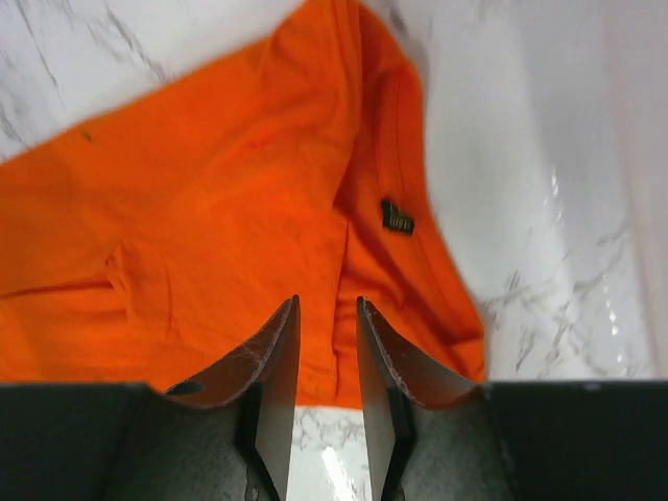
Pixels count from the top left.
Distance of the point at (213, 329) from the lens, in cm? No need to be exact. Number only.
28
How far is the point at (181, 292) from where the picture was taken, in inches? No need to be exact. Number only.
11
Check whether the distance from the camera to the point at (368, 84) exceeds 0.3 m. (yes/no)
no
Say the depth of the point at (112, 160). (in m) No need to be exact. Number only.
0.27
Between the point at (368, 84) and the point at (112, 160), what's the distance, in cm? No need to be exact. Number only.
18
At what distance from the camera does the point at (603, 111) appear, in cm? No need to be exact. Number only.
17
